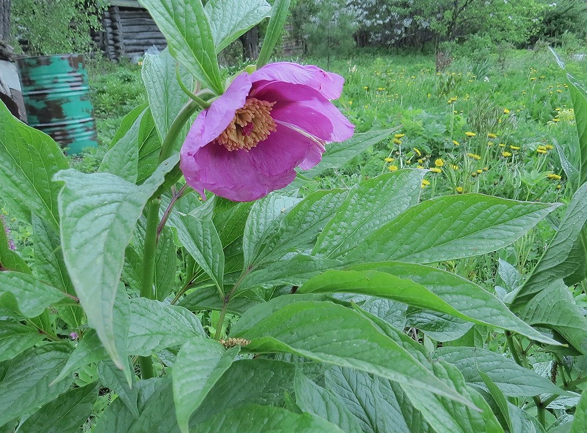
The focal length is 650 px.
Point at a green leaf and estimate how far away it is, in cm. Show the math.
Pixel: (422, 292)
Endpoints: (309, 280), (554, 341)
Size in pixels = √((554 − 309)² + (341 − 280)²) = 252 px
Real size ≈ 11.1 cm
Distance from the camera = focal length × real size / size in pixels = 650 × 11.1 / 252 = 28.6 cm
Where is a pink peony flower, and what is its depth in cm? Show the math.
Pixel: (264, 131)
Endpoints: (185, 179), (342, 81)
Size in pixels = √((342 − 185)² + (179 − 81)²) = 185 px
Real size ≈ 9.8 cm
Distance from the camera = focal length × real size / size in pixels = 650 × 9.8 / 185 = 34.4 cm
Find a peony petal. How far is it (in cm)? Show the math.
Pixel: (236, 175)
Endpoints: (196, 164), (287, 184)
Size in pixels = √((287 − 196)² + (184 − 164)²) = 93 px
Real size ≈ 4.8 cm
Distance from the camera = focal length × real size / size in pixels = 650 × 4.8 / 93 = 33.5 cm
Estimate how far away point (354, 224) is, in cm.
35.4
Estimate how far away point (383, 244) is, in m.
0.334
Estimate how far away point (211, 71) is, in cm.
30.3
